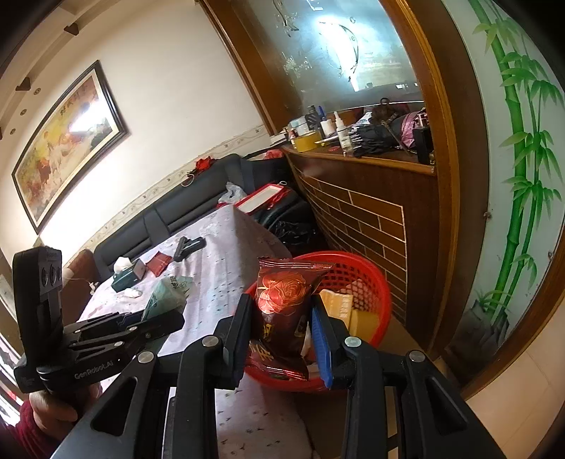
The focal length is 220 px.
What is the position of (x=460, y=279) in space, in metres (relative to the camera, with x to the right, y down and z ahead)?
(0.437, 0.085, 0.381)

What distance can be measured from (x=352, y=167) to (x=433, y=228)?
0.848 ft

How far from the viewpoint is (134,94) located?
1.27 m

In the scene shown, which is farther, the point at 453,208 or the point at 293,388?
the point at 453,208

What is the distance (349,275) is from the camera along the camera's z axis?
1.003 feet

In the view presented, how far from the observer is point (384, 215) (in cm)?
51.3

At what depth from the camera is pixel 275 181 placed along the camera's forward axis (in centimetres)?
144.5

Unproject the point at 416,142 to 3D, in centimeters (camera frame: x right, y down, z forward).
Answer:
(24.2, -17.8, 29.5)

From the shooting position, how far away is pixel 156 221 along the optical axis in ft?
5.24

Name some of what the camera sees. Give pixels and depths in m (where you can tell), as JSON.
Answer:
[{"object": "round red plastic mesh basket", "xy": [370, 282]}, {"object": "teal printed tissue pack", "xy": [165, 294], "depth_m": 0.165}, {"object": "lilac floral bedspread", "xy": [225, 243], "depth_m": 0.570}]

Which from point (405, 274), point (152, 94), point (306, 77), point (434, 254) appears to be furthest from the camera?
point (152, 94)

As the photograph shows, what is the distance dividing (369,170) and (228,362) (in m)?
0.51

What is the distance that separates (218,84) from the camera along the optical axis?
1.44 meters

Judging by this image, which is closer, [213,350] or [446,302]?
[213,350]

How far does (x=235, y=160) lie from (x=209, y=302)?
145.6 cm

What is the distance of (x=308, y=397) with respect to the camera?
0.30m

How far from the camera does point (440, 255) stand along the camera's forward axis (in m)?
0.37

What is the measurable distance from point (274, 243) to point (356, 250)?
383 millimetres
